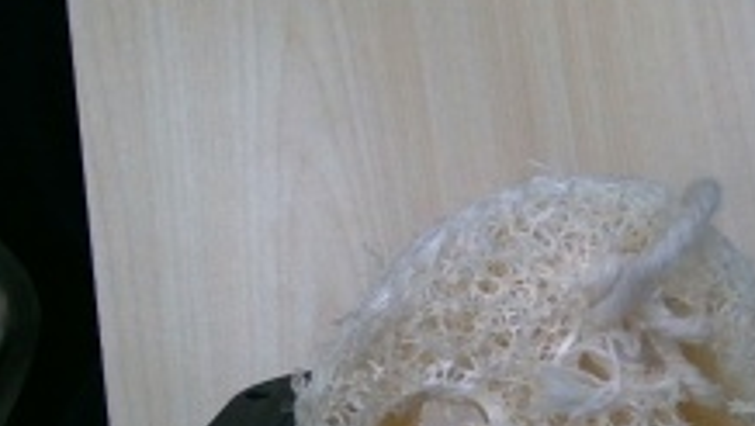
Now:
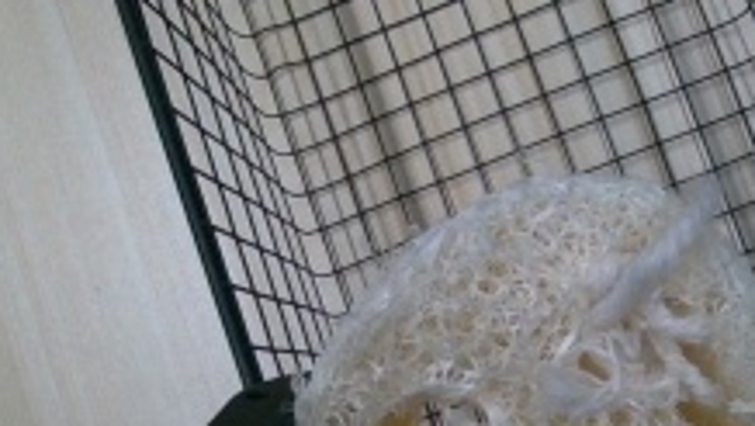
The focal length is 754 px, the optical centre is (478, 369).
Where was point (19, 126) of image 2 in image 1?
out of view
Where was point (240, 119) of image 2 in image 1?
out of view
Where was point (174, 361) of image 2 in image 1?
[712, 108]
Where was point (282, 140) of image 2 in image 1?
out of view
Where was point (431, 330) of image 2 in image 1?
moved
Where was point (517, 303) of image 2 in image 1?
moved
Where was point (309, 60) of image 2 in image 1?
out of view
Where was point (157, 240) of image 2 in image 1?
out of view
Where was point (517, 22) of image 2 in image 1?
out of view
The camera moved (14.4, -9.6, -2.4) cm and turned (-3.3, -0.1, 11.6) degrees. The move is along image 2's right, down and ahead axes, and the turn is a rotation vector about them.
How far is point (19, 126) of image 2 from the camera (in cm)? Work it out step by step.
Match in image 1: out of view, so can't triangulate
Depth by eye ≈ 23.9 cm
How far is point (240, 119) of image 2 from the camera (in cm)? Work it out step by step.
Match in image 1: out of view, so can't triangulate
Depth by eye ≈ 23.0 cm
